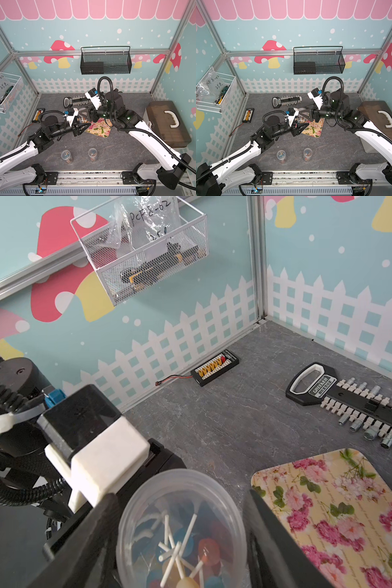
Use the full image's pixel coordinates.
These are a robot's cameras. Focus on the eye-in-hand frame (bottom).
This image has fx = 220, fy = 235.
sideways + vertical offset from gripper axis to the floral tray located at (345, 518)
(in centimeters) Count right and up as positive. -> (+28.2, -26.6)
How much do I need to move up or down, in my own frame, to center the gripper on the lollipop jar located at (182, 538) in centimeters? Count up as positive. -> -1.1
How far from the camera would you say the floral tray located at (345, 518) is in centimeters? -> 37.2
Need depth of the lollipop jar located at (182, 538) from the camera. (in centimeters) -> 9.6
